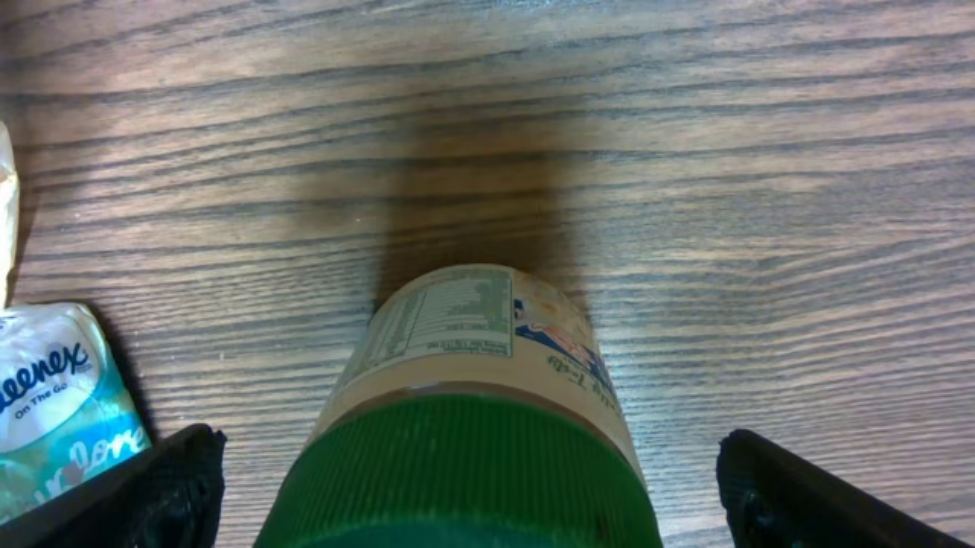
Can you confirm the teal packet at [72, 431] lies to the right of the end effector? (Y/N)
N
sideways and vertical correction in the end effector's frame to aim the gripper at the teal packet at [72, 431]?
In gripper coordinates, pointing the fingers straight at the teal packet at [72, 431] calls for a shift of 10.9 cm to the left and 2.2 cm down.
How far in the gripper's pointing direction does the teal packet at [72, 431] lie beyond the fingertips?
Close to 2.8 cm.
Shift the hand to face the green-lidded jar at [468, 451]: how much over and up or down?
I'd say 0.2 cm to the left and 2.2 cm up.
